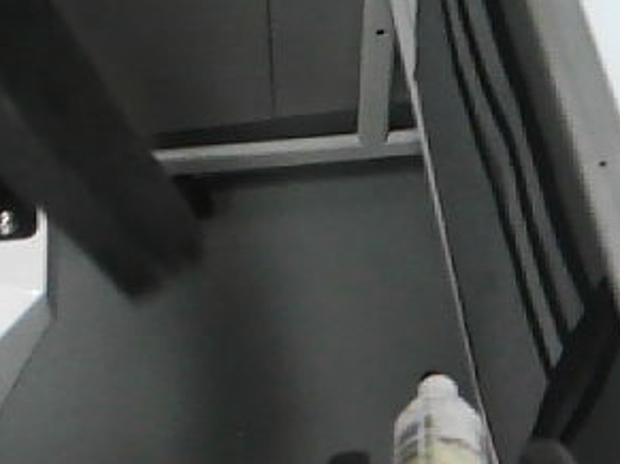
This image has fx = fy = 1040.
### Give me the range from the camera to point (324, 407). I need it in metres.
1.204 m

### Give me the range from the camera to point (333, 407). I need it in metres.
1.204 m

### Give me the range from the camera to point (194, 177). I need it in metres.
1.406 m

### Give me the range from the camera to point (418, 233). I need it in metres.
1.325 m

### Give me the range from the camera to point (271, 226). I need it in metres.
1.349 m

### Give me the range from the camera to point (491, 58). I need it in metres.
0.564 m

